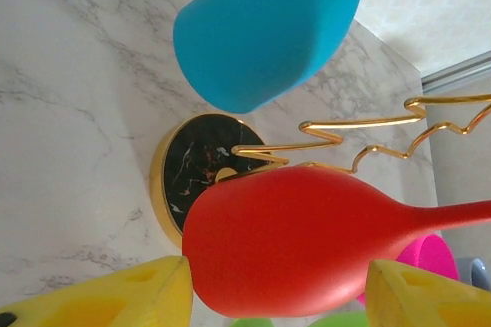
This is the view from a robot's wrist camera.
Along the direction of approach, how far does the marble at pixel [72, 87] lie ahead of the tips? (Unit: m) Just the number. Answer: 0.247
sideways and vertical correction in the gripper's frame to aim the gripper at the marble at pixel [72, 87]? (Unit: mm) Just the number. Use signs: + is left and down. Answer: 180, 40
